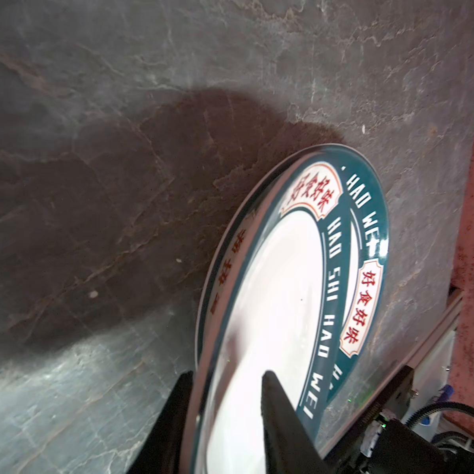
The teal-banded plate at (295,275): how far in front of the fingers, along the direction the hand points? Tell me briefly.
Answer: The axial distance from the jaws to the teal-banded plate at (295,275) is 7.7 cm.
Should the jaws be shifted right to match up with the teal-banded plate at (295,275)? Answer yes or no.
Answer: Yes.
